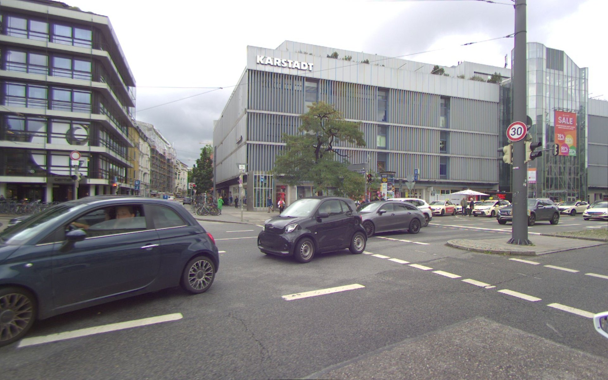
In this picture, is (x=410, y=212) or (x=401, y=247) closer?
(x=401, y=247)

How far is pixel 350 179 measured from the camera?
2374cm

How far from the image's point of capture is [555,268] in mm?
6580

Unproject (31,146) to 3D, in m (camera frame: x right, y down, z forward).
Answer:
(-29.31, -4.45, 33.86)

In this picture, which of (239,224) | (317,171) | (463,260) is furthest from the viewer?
(317,171)

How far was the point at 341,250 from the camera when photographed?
29.2 ft

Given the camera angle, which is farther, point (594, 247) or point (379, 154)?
point (379, 154)

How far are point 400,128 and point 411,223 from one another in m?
37.0

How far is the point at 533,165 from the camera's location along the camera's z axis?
160 ft

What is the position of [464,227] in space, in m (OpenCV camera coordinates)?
(8.53, 1.89, 16.52)

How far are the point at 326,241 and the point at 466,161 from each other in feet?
169

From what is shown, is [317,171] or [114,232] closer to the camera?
[114,232]

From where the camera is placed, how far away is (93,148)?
35939 mm

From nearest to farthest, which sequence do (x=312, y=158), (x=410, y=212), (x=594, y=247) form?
(x=594, y=247)
(x=410, y=212)
(x=312, y=158)

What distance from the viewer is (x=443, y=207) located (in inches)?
1163

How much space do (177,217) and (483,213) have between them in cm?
3030

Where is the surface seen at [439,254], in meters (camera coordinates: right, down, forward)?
(3.50, 1.61, 8.04)

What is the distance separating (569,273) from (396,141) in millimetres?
43231

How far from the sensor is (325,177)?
23655 millimetres

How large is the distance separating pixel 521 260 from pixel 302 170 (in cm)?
1896

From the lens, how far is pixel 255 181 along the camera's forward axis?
36264 mm

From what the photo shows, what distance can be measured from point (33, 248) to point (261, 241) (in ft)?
16.5

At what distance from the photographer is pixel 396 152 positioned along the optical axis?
47.4 m
